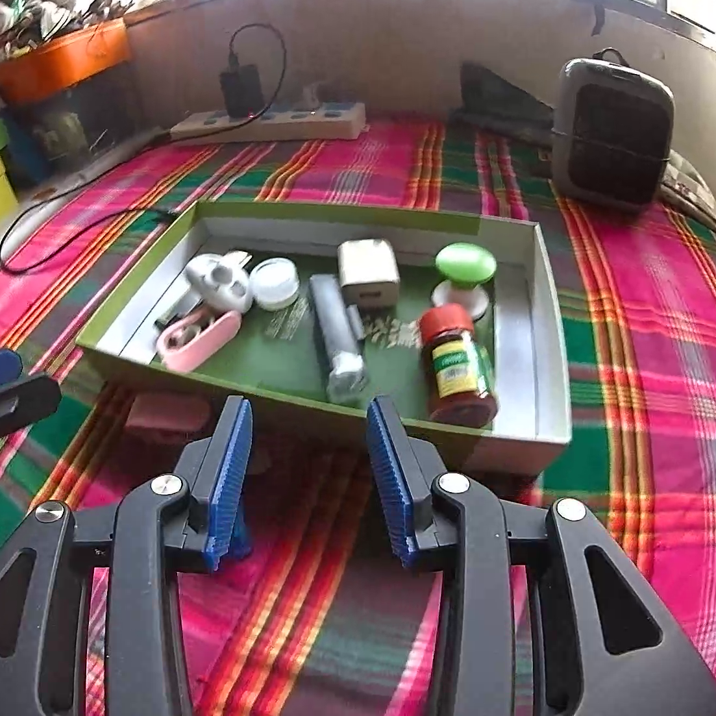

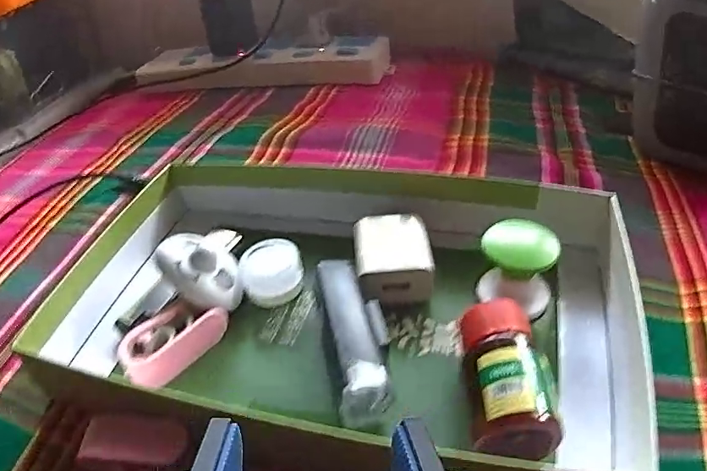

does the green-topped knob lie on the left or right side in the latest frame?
right
